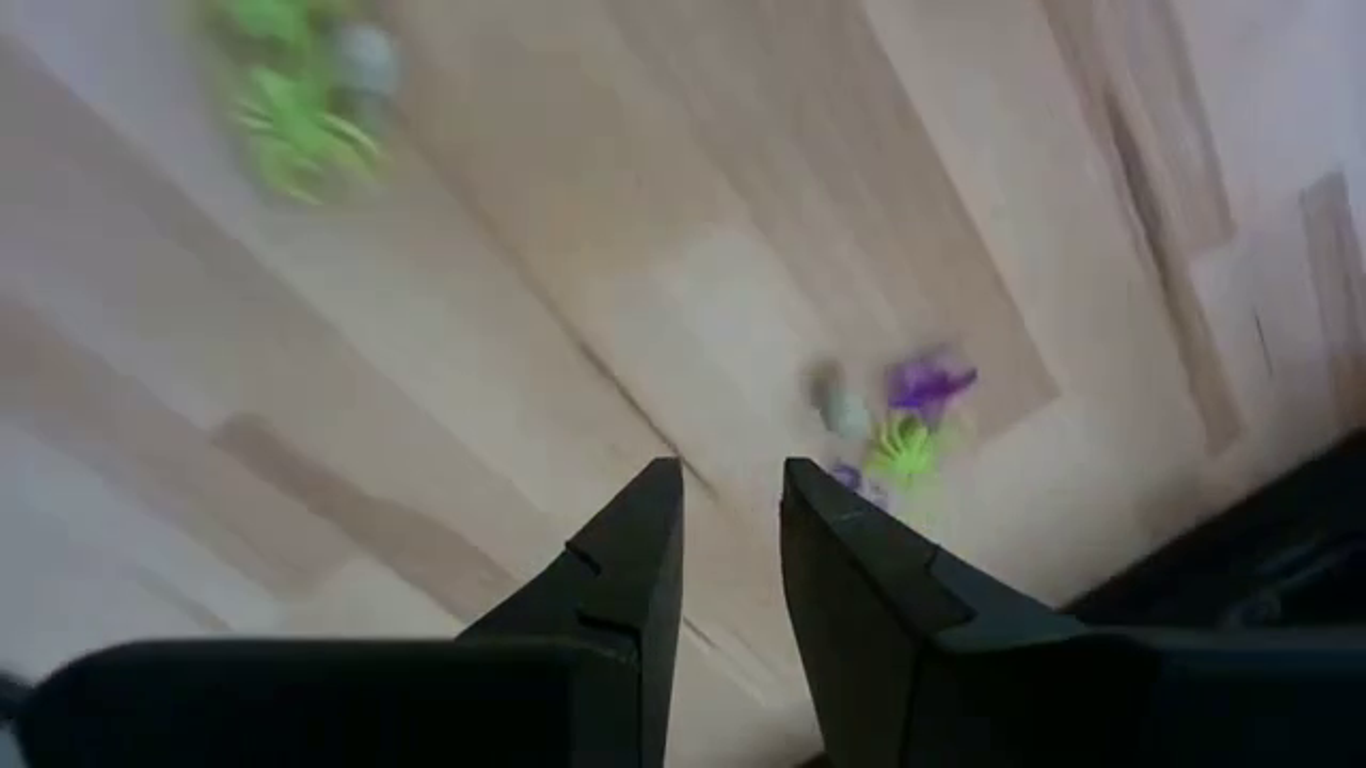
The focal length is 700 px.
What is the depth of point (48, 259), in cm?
14.5
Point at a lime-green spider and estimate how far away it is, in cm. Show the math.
Location: (903, 457)
Edge pixels: (892, 480), (919, 419)
Span in the image = √((919 − 892)² + (480 − 419)²) = 67 px
Real span ≈ 1.9 cm
Depth = focal length × real span / span in the image = 700 × 1.9 / 67 = 19.9 cm
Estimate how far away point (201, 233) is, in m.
0.147
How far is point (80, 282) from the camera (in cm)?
14.8
